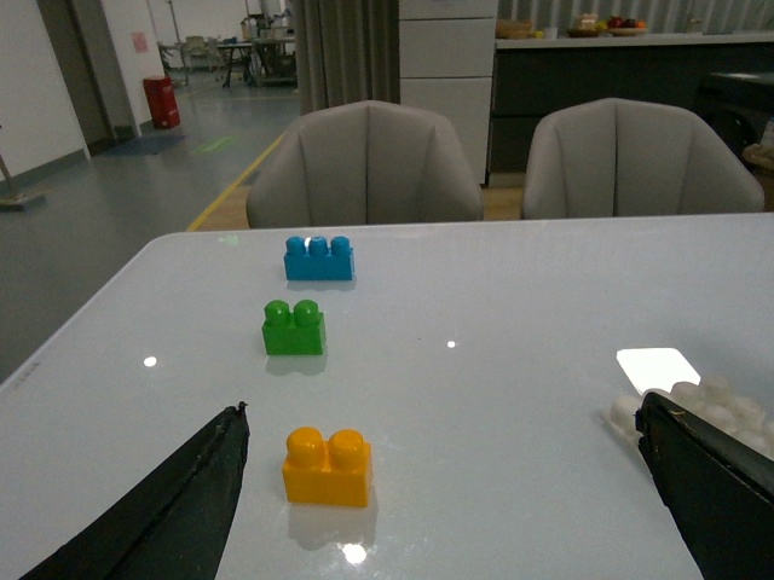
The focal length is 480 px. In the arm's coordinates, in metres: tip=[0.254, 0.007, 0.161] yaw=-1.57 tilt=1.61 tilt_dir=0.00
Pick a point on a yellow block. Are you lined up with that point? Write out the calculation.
Yellow block: pixel (328, 465)
Going straight down, the gripper lands: below the image
Gap right in the image ~ -0.048 m
Gap up in the image ~ 0.178 m
Image right, in the arm's axes = (cos(yaw), sin(yaw)) = (cos(-1.57), sin(-1.57)) = (0.001, -1.000)
Image up, in the arm's axes = (-sin(yaw), cos(yaw)) = (1.000, 0.001)
Move = gap right * image right + gap up * image up = -0.048 * (0.001, -1.000) + 0.178 * (1.000, 0.001) = (0.178, 0.048) m
New position = tip + move = (0.254, 0.007) + (0.178, 0.048) = (0.432, 0.055) m
Distance to move = sqrt(0.178**2 + 0.048**2) = 0.184 m
Lined up (within 0.02 m)? 0.184 >= 0.02, so no
